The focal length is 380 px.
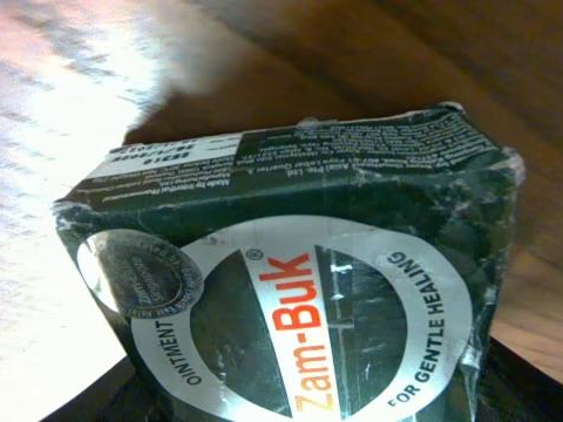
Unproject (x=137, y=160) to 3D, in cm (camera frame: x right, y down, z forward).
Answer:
(-2.4, -0.9, 6.5)

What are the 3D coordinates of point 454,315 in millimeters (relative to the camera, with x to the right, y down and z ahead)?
(28, 17, 60)

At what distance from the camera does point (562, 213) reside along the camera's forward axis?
0.245ft

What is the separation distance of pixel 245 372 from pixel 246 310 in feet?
0.047

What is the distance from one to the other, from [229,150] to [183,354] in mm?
36

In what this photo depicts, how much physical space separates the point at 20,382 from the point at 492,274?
0.132 meters

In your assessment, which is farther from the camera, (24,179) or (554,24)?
(24,179)

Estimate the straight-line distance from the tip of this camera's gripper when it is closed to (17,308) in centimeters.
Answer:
7.1

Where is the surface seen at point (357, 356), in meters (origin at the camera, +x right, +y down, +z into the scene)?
(0.013, 0.025, 0.065)

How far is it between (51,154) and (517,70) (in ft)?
0.275

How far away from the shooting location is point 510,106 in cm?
6.3

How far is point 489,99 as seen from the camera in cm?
6.3

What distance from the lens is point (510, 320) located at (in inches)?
3.65

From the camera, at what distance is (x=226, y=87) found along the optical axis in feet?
0.211

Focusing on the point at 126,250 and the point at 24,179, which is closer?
the point at 126,250

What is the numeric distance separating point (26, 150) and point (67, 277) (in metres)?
0.032

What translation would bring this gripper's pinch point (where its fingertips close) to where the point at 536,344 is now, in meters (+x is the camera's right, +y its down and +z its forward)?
(0.063, 0.001, 0.002)

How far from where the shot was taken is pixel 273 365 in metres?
0.067

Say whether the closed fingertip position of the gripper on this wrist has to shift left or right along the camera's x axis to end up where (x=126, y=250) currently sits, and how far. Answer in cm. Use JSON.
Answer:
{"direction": "left", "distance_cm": 2.7}

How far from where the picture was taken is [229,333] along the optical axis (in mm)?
63

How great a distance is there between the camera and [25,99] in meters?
0.067

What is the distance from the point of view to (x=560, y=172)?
2.73 inches
